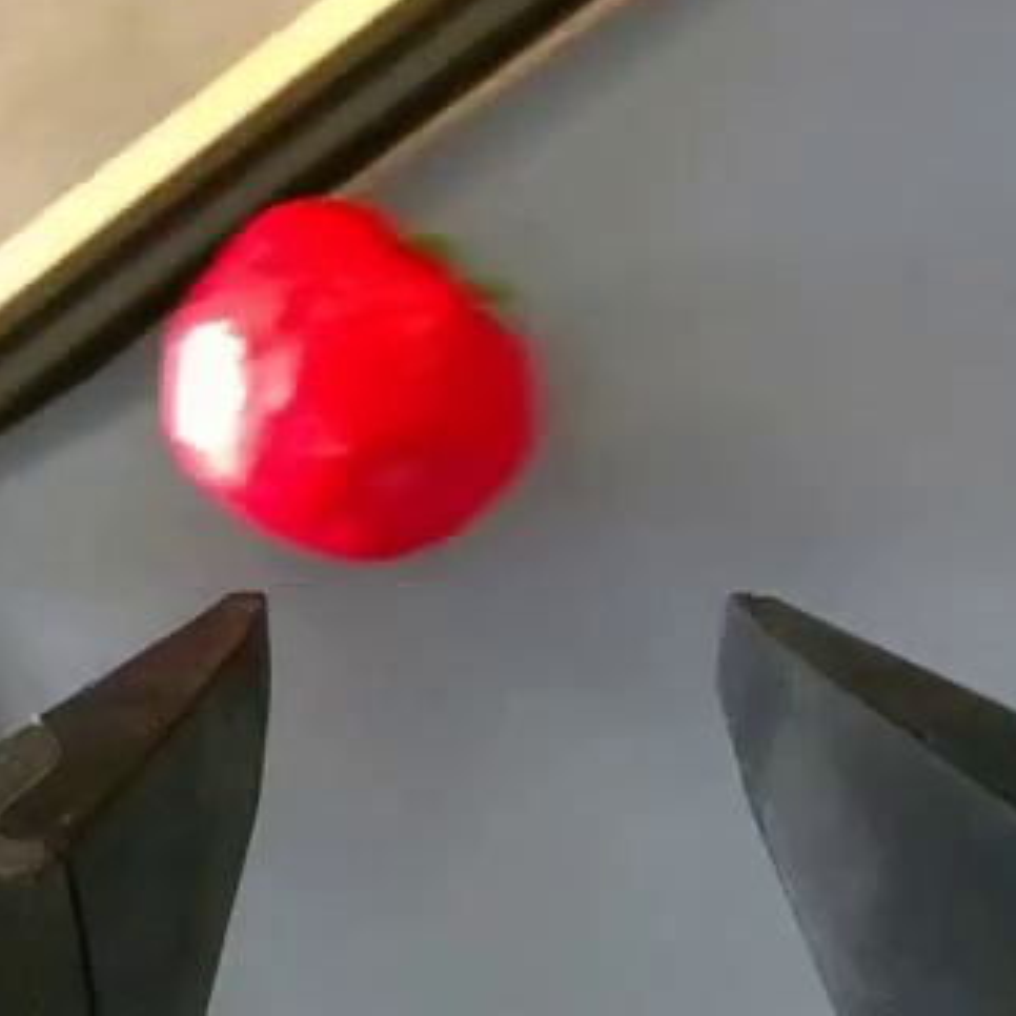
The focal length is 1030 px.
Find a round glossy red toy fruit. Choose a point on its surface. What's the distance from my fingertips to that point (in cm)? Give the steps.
Where the fingertips would meet: at (501, 638), depth ≈ 11.0 cm
Round glossy red toy fruit: at (345, 367), depth ≈ 17.6 cm
Ahead = object depth - fingertip depth = 17.6 - 11.0 = 6.6 cm
Right of the fingertips ≈ -2.1 cm
Down from the fingertips ≈ -3.5 cm
Distance = sqrt(ahead^2 + right^2 + down^2) = sqrt(6.6^2 + (-2.1)^2 + (-3.5)^2) = 7.8 cm
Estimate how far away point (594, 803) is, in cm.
22.5
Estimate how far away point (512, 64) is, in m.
0.236
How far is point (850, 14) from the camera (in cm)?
22.4
